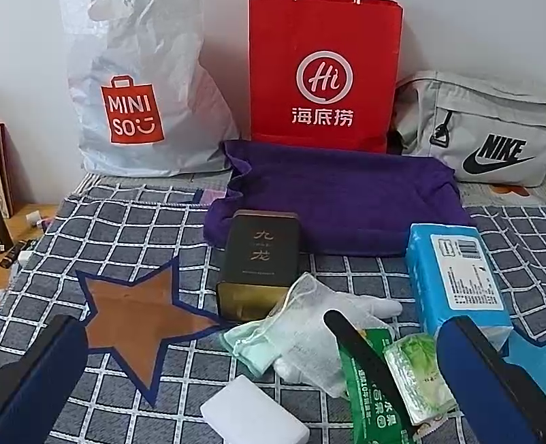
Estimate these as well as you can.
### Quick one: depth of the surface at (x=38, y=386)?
0.079 m or so.

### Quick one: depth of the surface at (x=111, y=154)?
0.615 m or so.

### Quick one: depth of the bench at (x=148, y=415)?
0.339 m or so.

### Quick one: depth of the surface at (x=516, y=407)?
0.070 m or so.

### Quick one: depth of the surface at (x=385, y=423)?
0.318 m or so.

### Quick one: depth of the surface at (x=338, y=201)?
0.613 m or so.

